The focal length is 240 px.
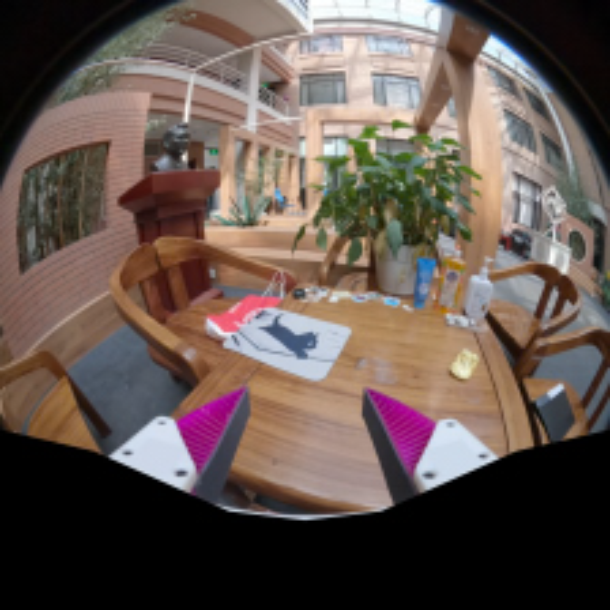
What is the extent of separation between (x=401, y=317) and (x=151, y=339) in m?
0.715

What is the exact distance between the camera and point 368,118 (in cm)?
354.1

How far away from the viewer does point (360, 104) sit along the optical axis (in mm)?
4810

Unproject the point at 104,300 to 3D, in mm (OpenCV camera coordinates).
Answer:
(-1621, -27, 1398)

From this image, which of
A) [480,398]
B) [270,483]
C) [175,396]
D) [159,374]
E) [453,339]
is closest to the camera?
[270,483]

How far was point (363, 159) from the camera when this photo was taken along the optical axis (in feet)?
3.141

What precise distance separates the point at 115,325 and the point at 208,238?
1.535m

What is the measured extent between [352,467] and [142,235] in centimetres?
178.1

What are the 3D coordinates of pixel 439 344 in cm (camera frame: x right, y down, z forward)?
(34.0, 10.2, 52.8)

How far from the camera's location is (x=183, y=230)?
4.890 feet

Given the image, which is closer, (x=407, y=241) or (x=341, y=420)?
(x=341, y=420)

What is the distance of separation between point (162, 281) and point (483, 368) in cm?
178.7

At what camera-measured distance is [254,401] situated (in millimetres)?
391

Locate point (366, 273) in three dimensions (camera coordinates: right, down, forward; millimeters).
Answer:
(396, -199, 1510)

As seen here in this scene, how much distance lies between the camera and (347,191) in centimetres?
124.4

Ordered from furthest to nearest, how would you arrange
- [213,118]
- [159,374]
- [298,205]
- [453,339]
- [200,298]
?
[298,205] > [213,118] > [200,298] > [159,374] > [453,339]

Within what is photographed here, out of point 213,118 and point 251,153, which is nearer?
point 213,118

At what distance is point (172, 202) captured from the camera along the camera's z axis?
50.74 inches

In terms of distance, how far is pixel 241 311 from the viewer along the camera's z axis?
3.120 feet

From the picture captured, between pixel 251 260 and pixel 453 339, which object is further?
pixel 251 260

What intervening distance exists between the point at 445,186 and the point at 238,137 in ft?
19.238

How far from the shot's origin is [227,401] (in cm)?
13.2

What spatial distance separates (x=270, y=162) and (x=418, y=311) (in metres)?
6.367
